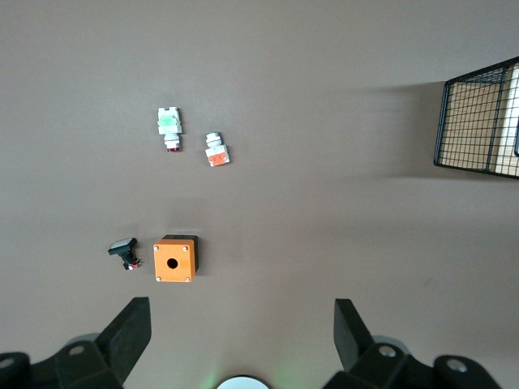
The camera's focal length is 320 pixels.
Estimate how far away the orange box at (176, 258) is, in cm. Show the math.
Real size ≈ 8.5 cm
Endpoints: (154, 258), (198, 258)
Apparent size = 198 - 154 = 44 px
Distance from the camera = focal length · real size / apparent size = 320 · 8.5 / 44 = 61.8 cm
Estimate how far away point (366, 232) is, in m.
0.642
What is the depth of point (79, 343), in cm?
10.9
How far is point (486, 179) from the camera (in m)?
0.607
